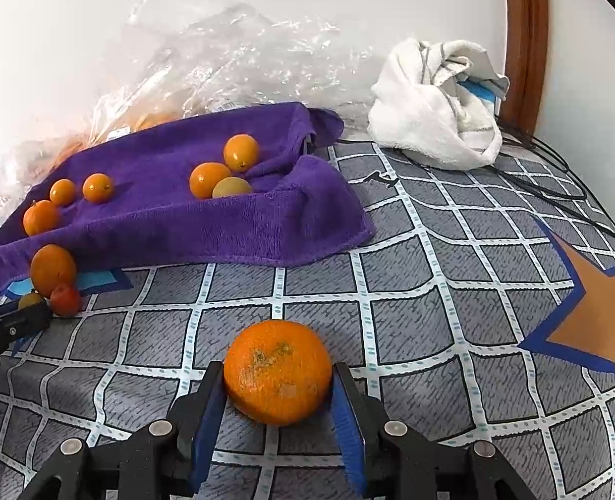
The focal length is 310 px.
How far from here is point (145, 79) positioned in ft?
1.205

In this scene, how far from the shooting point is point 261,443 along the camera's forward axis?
102 mm

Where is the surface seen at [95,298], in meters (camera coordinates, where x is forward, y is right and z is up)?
(0.167, -0.141, -0.028)

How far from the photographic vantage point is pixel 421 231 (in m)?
0.172

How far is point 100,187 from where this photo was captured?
24.3 cm

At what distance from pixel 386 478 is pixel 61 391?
166 mm

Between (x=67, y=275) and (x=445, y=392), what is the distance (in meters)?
0.236

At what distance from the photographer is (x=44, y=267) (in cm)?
15.4

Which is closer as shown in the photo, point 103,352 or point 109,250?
point 103,352

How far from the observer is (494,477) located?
4.9 centimetres

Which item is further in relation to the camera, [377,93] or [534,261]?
[377,93]

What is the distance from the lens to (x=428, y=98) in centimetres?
22.4

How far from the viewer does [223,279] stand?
16.9cm

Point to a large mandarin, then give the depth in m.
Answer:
(278, 372), 0.096 m

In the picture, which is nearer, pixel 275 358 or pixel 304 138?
pixel 275 358

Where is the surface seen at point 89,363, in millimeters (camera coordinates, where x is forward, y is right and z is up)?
(128, -120, -59)

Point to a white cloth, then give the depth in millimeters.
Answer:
[436, 109], 222 millimeters

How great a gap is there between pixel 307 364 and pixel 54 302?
0.171 m

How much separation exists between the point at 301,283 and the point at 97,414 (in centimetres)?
12.8
